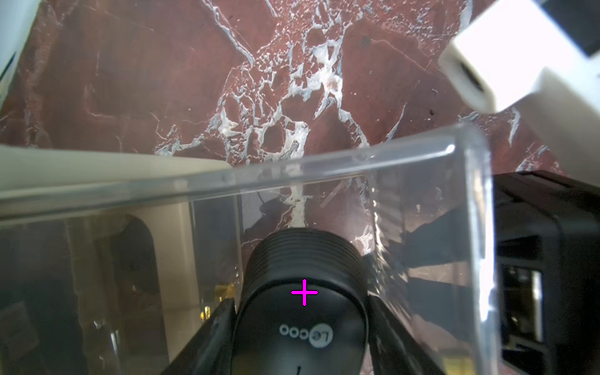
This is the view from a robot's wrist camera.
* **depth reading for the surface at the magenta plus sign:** 2.9in
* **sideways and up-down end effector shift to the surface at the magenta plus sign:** right by 0.1in; up by 0.9in
